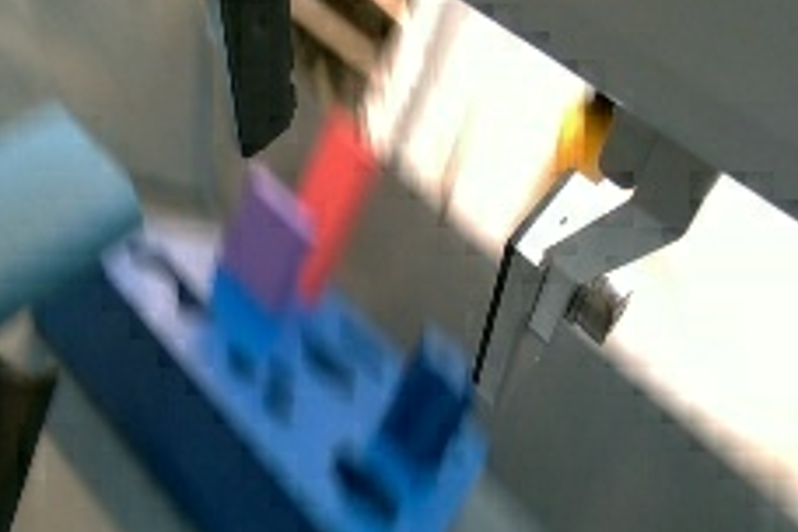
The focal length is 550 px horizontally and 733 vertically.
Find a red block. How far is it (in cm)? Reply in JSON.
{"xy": [337, 187], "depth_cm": 40.9}
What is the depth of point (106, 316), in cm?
28.0
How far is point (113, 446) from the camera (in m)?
0.274
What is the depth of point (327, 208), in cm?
41.3
